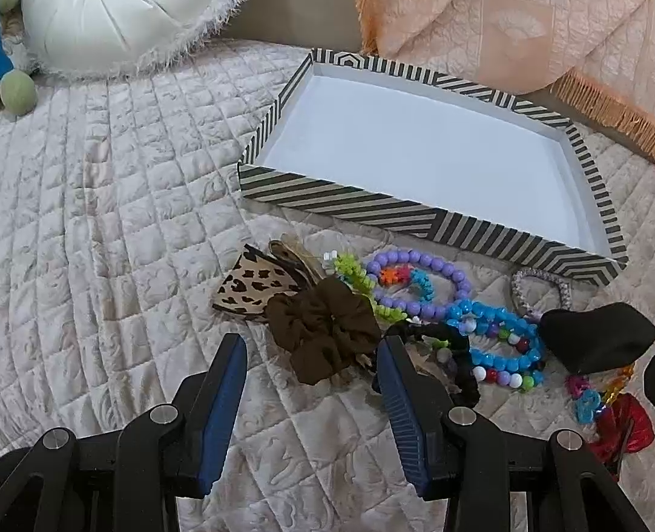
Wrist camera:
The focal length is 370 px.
Report the depth value at pixel (275, 367).
[A] 357 mm [B] 209 mm
Answer: B
Which is at less depth: pixel (267, 345) or pixel (487, 128)?
[A] pixel (487, 128) [B] pixel (267, 345)
Answer: B
Does pixel (138, 401) or pixel (441, 97) sit farther from the camera?
[A] pixel (441, 97) [B] pixel (138, 401)
Answer: A
